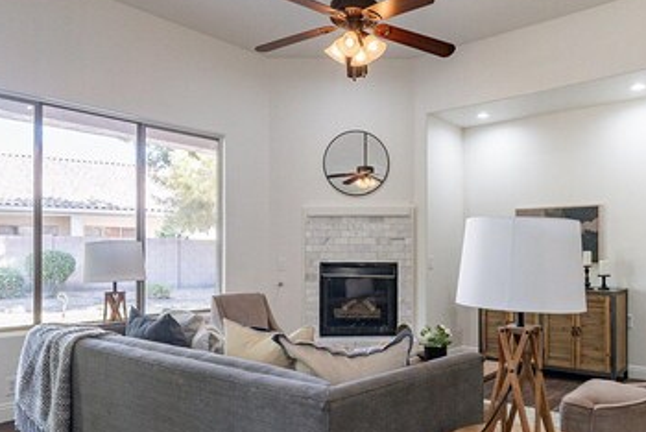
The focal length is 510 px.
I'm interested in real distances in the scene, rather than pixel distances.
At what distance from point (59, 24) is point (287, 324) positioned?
3331mm

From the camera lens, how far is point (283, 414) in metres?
1.49

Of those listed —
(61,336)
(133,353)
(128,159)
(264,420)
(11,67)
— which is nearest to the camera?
(264,420)

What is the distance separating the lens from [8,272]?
421cm

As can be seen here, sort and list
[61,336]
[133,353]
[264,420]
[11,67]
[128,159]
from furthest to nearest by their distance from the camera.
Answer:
1. [128,159]
2. [11,67]
3. [61,336]
4. [133,353]
5. [264,420]

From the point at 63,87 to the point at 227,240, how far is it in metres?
1.92

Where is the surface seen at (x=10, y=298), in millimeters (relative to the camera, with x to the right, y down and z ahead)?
(-2326, 642, 4194)

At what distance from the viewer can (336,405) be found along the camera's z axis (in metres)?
1.40

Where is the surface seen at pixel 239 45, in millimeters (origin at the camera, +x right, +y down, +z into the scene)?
(-819, -1744, 5580)

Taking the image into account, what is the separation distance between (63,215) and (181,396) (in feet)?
10.5

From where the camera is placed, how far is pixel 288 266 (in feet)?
18.5

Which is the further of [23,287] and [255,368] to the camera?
[23,287]

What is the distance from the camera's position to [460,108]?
17.4 feet

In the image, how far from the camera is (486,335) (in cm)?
531

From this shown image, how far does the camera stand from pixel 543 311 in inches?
58.7

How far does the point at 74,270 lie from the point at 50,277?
0.19 m

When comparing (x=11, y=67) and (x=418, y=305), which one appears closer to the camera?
(x=11, y=67)

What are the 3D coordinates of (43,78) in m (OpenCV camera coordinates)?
(-2.11, -1.04, 4.36)

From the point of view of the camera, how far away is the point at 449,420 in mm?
1783

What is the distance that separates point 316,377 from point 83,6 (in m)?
4.13

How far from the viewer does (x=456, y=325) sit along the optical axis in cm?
583

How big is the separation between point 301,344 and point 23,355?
188 centimetres
